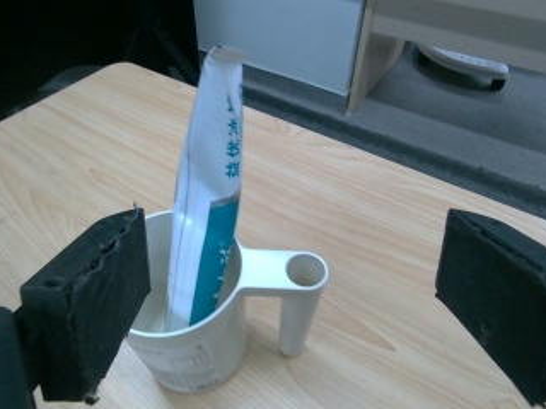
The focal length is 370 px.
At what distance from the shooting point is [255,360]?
25.2 cm

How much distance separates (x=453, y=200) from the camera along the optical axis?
35.7cm

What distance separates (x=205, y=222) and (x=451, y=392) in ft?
0.636

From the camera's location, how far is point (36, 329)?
0.196 feet

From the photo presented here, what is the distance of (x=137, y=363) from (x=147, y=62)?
4.592 ft

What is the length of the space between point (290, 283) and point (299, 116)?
54.27 inches

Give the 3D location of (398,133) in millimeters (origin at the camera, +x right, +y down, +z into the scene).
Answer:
(478, -271, 1430)

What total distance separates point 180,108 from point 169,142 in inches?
2.70

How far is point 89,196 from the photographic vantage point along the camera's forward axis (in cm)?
35.0

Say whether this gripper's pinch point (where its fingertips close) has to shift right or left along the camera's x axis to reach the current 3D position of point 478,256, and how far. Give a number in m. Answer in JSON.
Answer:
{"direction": "right", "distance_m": 0.040}

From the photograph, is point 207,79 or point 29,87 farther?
point 29,87

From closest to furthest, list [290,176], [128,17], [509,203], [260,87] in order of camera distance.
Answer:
[290,176]
[509,203]
[128,17]
[260,87]

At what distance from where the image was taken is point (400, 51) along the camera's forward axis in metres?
1.798

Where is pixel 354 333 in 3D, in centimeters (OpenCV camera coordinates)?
(5.8, 9.2, 26.6)

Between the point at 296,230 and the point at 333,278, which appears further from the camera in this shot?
the point at 296,230

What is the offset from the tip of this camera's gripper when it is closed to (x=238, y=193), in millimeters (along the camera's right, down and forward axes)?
(-23, -12, 68)

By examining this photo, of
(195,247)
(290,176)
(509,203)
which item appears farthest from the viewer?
(509,203)

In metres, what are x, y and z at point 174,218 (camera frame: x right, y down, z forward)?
(-0.052, 0.008, 0.195)

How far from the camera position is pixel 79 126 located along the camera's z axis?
1.393ft

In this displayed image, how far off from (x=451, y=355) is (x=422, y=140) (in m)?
1.275

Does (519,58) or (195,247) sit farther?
(519,58)

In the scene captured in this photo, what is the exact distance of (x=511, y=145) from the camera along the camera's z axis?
139.0cm

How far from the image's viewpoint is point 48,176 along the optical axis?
1.209 ft

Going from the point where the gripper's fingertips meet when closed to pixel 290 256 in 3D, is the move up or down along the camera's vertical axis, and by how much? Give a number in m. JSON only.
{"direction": "down", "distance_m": 0.020}

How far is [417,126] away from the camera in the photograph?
4.786ft

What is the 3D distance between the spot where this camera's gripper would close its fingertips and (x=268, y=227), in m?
0.219

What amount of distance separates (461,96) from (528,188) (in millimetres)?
558
